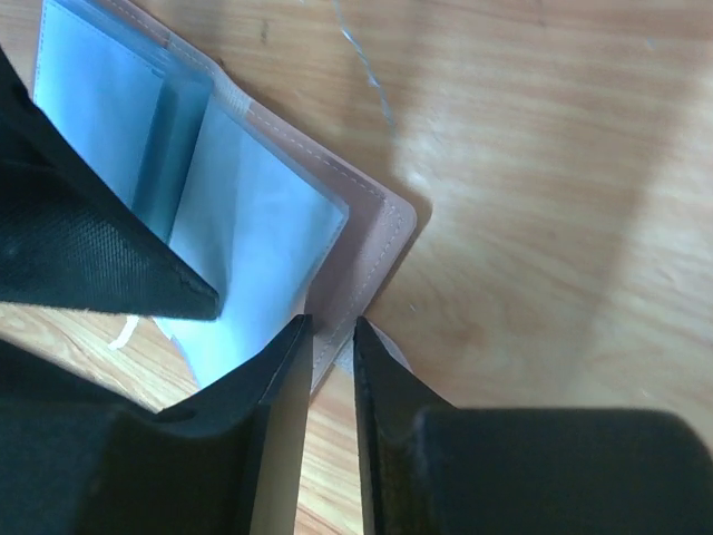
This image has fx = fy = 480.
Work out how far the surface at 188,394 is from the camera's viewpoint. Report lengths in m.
0.206 meters

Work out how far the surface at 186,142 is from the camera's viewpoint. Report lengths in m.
0.158 meters

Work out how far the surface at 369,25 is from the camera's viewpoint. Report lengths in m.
0.124 meters

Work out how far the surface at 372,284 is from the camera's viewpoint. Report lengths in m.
0.146 meters

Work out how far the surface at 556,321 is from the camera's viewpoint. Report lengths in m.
0.125 meters

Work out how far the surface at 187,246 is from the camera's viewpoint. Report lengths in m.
0.170 meters

